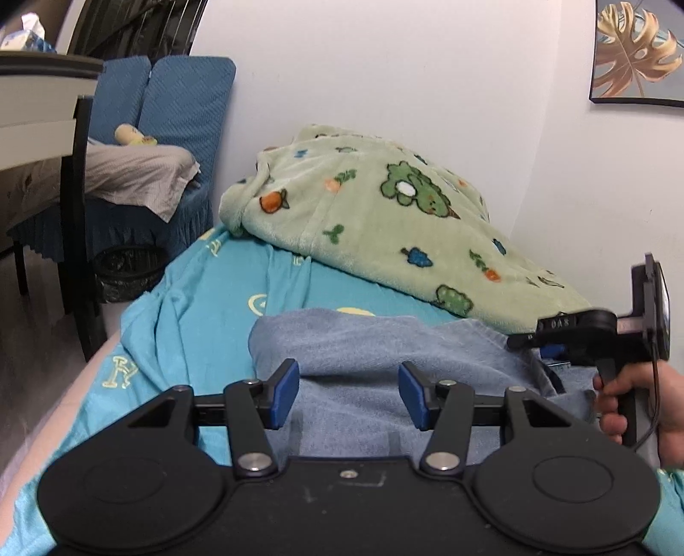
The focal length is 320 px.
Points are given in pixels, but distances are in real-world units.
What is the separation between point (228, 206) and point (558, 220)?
3.505 feet

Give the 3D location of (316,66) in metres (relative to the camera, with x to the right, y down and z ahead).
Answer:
(-0.117, -0.803, 0.914)

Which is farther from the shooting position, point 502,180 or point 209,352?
point 502,180

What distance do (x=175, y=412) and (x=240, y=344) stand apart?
25.4cm

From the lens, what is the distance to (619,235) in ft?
2.19

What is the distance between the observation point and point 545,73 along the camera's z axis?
3.001ft

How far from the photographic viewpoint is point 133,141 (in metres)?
0.78

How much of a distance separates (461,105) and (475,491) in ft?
4.18

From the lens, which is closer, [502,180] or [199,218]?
[199,218]

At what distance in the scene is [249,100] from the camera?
3.113 ft

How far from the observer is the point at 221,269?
0.47m

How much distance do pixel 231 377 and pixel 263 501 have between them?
0.814ft

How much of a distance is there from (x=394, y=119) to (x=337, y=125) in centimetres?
20.8

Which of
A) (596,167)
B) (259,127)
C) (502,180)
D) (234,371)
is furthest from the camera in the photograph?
(502,180)

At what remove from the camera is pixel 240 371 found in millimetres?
284

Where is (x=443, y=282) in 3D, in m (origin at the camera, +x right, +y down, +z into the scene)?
(0.164, -0.021, 0.544)

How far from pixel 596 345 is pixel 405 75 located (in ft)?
3.63

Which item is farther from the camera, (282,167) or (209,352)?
(282,167)

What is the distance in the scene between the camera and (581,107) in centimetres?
79.1

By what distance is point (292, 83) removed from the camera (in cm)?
93.5

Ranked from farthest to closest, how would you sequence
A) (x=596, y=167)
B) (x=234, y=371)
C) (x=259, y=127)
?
(x=259, y=127), (x=596, y=167), (x=234, y=371)

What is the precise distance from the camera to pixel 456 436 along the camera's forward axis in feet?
0.23

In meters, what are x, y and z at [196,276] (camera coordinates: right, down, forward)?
(-0.217, -0.025, 0.413)
